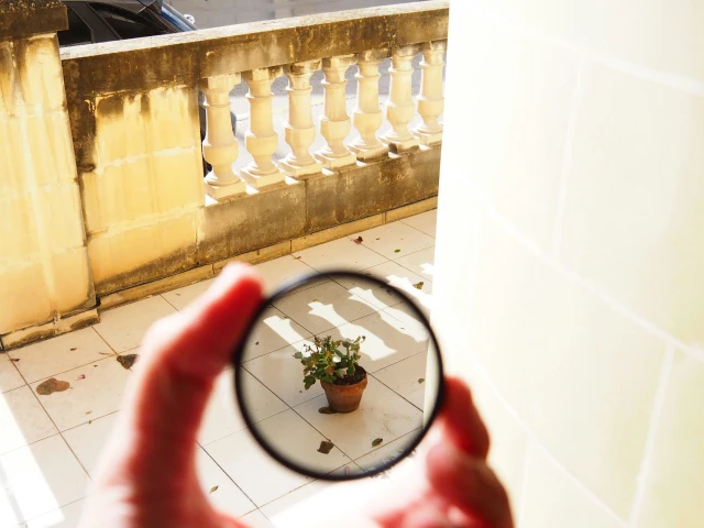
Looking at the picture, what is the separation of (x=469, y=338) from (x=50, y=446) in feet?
9.02

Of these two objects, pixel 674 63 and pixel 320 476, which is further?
pixel 320 476

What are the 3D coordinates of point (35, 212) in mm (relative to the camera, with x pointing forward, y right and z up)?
(4839, -1866, 302)

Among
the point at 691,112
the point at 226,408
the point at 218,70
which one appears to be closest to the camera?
the point at 691,112

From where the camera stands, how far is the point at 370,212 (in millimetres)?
6685

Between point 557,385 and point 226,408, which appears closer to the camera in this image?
point 557,385

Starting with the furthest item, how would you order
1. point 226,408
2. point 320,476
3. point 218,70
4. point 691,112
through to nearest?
point 218,70 > point 226,408 > point 320,476 > point 691,112

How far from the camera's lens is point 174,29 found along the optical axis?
6943 mm

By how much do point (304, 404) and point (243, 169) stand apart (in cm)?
229

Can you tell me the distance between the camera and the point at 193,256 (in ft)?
18.9

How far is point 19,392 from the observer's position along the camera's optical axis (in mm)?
4642

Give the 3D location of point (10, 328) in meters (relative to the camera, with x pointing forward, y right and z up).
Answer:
(5.00, -2.08, -0.39)

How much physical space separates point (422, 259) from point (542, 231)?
430 centimetres

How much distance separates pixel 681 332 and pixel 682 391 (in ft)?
0.38

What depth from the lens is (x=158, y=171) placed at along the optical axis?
536 centimetres

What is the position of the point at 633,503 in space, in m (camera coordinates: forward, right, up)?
(1.80, 0.59, -0.50)

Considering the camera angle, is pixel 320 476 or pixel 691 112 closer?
pixel 691 112

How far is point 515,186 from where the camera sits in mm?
2010

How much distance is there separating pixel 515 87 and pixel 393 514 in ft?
3.29

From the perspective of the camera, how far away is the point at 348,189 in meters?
6.44

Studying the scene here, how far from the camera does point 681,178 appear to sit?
5.08 feet

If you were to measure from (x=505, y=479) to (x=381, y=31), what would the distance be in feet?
14.4

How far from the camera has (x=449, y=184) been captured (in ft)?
8.10
